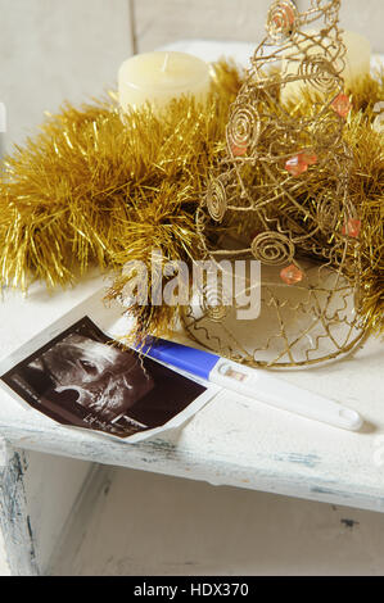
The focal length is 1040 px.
Prompt: Give me a length estimate for the blue cap of pregnancy test. Tell me briefly.
Response: 4.5 centimeters or so.

Prompt: From the blue cap of pregnancy test at (181, 357), how far is the white pillar candle at (162, 78)? Tell me briefly.
Response: 23.4 centimeters

Prompt: Can you estimate how wide the pregnancy test stick actually is? Tell me briefly.
Response: Approximately 1.7 centimeters.

Prompt: What is the distance between the camera and the white pillar candle at (162, 78)? Tell me briefly.
Response: Close to 77.1 centimeters.

Prompt: What is the longest dimension of the pregnancy test stick? Answer in a sentence.
Response: I'd put the pregnancy test stick at 13.8 centimeters.

Prompt: how wide the wire spiral detail at (244, 127) is? Answer in a sentence.
Response: I'd estimate 2.5 centimeters.

